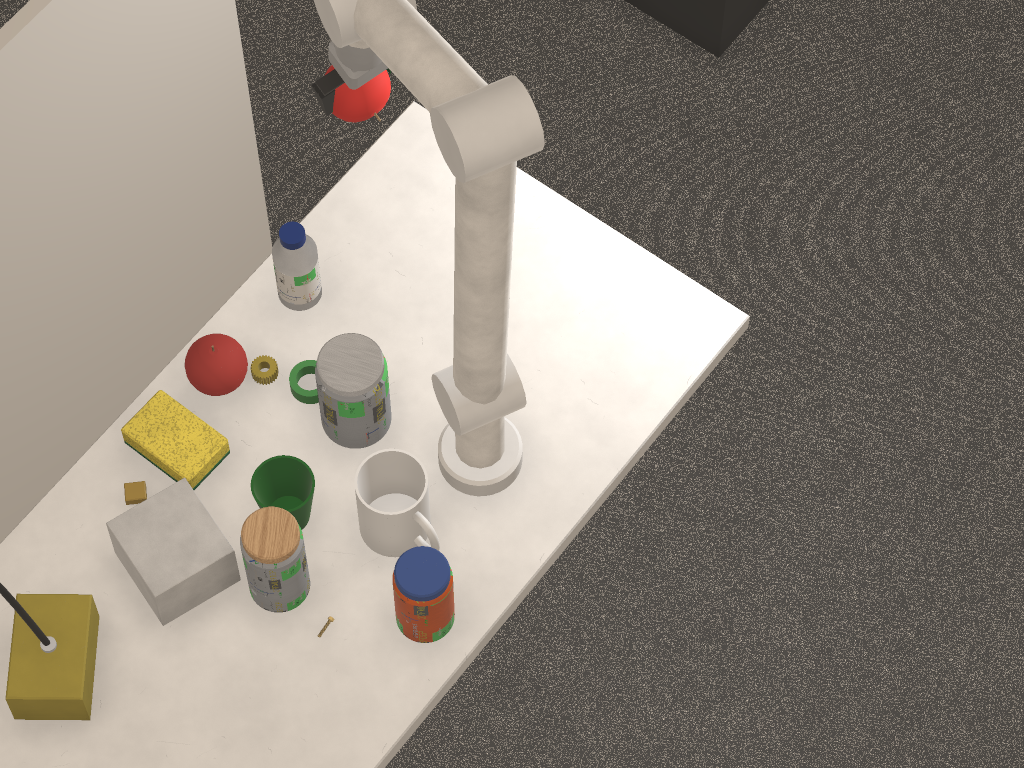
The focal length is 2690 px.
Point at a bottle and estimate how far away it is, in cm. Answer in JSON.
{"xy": [296, 268], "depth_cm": 308.5}
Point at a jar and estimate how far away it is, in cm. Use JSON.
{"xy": [353, 390], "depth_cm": 296.1}
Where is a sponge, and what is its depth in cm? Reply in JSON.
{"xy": [175, 440], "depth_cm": 305.2}
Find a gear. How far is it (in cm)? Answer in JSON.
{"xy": [266, 375], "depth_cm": 310.9}
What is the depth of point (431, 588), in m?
2.862
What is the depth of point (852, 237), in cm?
424.5
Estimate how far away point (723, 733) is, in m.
3.852
